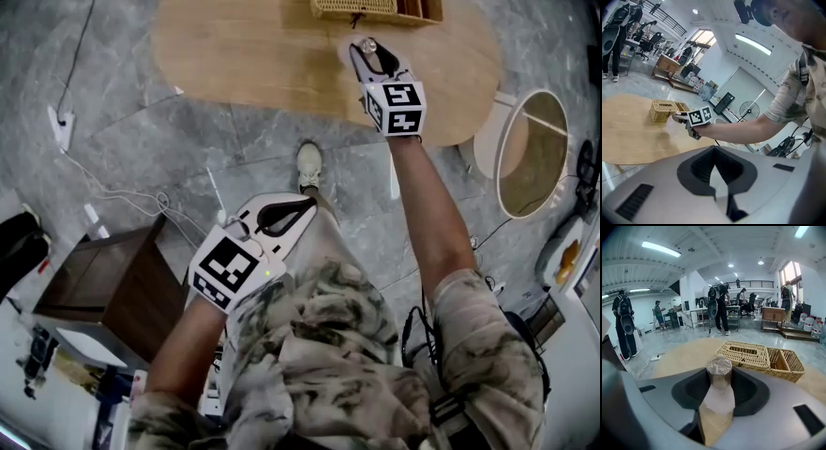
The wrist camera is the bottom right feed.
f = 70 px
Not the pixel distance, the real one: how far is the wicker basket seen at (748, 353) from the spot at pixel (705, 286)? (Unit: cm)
~491 centimeters
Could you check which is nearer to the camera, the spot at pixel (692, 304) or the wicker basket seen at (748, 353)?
The wicker basket seen at (748, 353) is in front.
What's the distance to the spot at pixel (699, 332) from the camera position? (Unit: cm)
Its depth is about 236 centimeters.
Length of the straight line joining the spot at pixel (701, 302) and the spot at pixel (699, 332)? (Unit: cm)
About 118 centimeters apart.
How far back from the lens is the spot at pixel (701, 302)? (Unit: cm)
I'd estimate 242 centimeters.
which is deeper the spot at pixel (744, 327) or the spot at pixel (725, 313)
It's the spot at pixel (744, 327).
